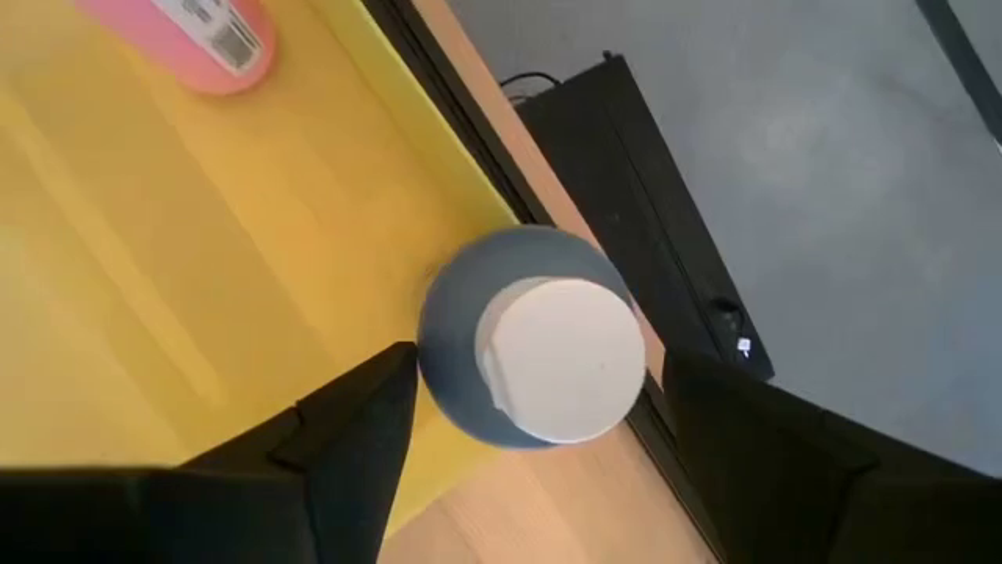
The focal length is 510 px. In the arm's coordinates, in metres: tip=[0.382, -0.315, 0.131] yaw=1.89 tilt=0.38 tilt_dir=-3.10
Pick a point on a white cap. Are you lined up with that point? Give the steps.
White cap: at (558, 329)
Spot straight below the gripper: (548, 364)
Gap right in the image ≈ -0.003 m
Gap up in the image ≈ 0.010 m
Image right, in the arm's axes = (cos(yaw), sin(yaw)) = (cos(1.89), sin(1.89)) = (-0.314, 0.949)
Image up, in the arm's axes = (-sin(yaw), cos(yaw)) = (-0.949, -0.314)
Move = gap right · image right + gap up · image up = -0.003 · (-0.314, 0.949) + 0.010 · (-0.949, -0.314) = (-0.009, -0.006) m
Goal = tip + move = (0.382, -0.315) + (-0.009, -0.006) = (0.373, -0.321) m
Length of the move = √((-0.009)² + (-0.006)²) = 0.011 m
Lined up (within 0.02 m)? 0.011 < 0.02, so yes
